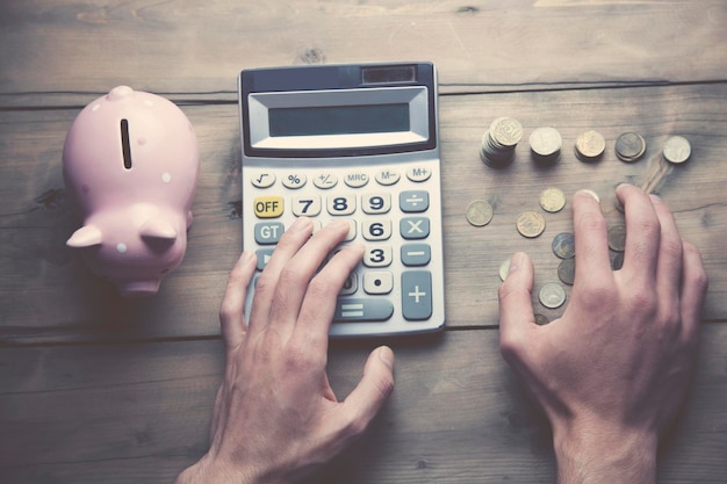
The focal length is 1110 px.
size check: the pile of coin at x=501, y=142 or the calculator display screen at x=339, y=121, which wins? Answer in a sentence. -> I think the calculator display screen.
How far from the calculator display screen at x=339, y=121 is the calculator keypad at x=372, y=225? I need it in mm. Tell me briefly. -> Close to 82 millimeters.
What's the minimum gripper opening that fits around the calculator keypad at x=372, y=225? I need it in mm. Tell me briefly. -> Best guess: 138 millimeters.
